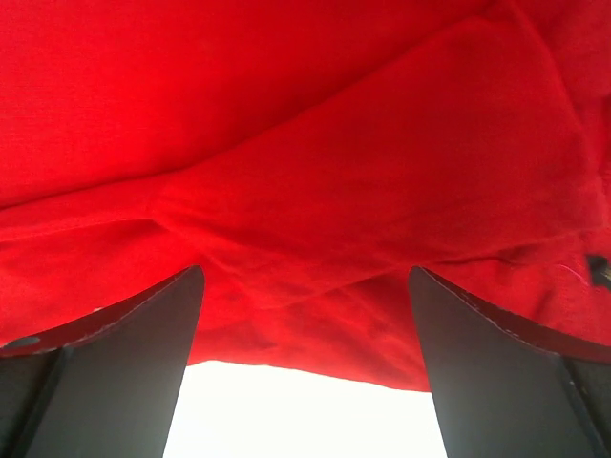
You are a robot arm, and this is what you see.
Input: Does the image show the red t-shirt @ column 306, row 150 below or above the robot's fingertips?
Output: Above
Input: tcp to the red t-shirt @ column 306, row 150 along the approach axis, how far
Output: Approx. 57 millimeters
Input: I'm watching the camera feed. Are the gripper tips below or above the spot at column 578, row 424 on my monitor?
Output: Above
